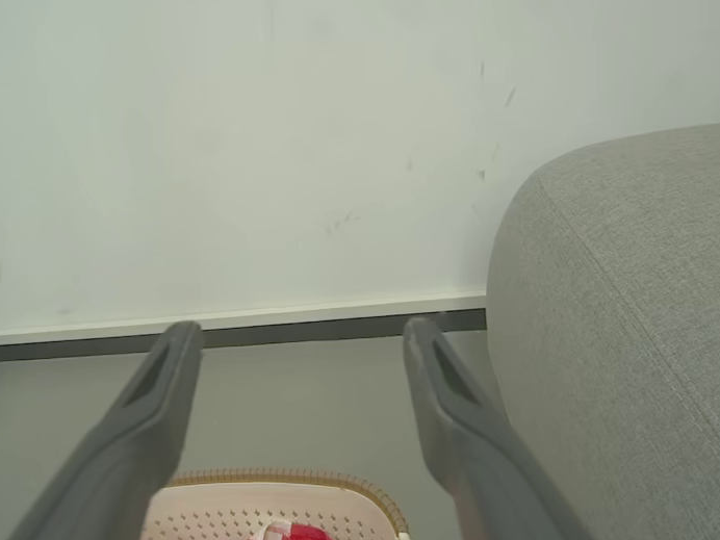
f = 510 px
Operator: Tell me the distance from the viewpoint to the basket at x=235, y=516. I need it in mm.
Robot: Somewhere near 463 mm.
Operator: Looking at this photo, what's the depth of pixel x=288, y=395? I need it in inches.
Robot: 28.5 in.
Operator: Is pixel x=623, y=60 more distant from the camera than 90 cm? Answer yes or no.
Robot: No.
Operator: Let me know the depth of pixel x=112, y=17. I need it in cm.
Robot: Depth: 58.8 cm.
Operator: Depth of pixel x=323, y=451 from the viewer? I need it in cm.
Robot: 63.2 cm or so.
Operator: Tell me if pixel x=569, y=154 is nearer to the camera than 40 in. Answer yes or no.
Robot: Yes.
